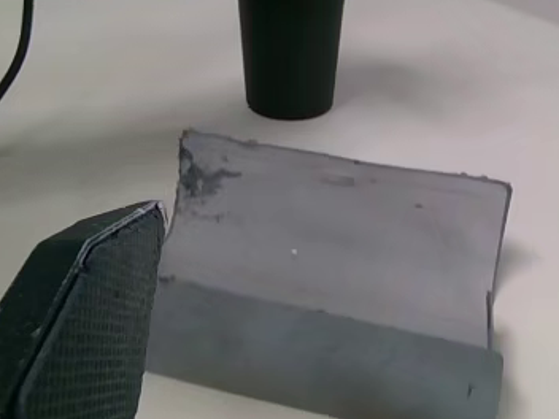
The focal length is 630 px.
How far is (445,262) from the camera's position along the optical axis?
0.865ft

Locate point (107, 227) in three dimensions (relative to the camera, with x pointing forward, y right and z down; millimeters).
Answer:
(82, -22, 2)

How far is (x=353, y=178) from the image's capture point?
0.268 meters

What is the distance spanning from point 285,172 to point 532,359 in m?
0.125

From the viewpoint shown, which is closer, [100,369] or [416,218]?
[100,369]

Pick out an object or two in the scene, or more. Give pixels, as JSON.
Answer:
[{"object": "cup", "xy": [288, 16]}]

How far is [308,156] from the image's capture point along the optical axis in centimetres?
27.1

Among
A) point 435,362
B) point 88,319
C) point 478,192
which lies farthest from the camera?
point 478,192

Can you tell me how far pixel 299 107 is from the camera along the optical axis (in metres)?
0.406

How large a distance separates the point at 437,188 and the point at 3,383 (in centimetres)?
21.9

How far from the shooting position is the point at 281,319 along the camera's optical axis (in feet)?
0.680

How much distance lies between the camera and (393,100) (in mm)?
441

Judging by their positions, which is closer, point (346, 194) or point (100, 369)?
point (100, 369)

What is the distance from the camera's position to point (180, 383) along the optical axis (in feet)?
0.729

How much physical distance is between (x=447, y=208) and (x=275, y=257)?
7.7 centimetres

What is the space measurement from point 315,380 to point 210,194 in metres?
0.110

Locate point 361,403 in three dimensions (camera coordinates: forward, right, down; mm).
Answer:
(205, 27, 63)

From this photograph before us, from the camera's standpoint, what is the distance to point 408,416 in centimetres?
20.1
